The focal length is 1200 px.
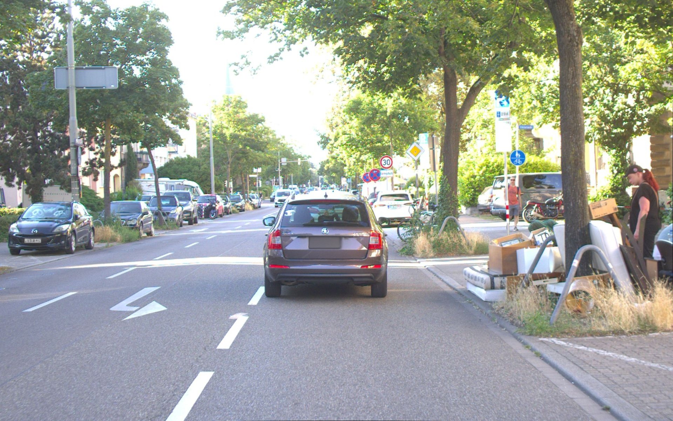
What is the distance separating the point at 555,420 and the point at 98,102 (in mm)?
35941

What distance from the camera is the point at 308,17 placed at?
28592 millimetres

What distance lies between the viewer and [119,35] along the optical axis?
41006mm

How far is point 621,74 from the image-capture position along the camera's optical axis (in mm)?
45006

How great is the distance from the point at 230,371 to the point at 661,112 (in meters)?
36.2

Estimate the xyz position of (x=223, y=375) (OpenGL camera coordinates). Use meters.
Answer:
(-0.93, -1.40, -10.03)

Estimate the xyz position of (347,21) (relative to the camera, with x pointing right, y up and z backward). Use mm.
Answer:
(288, 4038, -26419)

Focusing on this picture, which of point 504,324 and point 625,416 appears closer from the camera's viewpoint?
point 625,416

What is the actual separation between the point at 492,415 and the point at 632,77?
3110 centimetres

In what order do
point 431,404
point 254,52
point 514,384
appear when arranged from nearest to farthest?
point 431,404, point 514,384, point 254,52

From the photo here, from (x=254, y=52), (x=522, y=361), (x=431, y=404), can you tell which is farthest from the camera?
(x=254, y=52)

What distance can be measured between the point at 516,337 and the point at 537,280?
2414 millimetres

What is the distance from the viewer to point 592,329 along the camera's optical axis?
1221 centimetres

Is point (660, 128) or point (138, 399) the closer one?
point (138, 399)

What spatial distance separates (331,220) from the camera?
15778 millimetres

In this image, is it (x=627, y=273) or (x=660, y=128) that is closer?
(x=627, y=273)

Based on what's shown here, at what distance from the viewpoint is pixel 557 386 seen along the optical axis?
31.2ft

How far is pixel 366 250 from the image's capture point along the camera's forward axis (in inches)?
620

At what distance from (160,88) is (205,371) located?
104ft

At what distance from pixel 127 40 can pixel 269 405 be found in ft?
117

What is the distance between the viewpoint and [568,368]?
10315 mm

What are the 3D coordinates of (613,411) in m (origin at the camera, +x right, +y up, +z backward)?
(1.96, -1.43, -8.42)

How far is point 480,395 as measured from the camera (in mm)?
9113
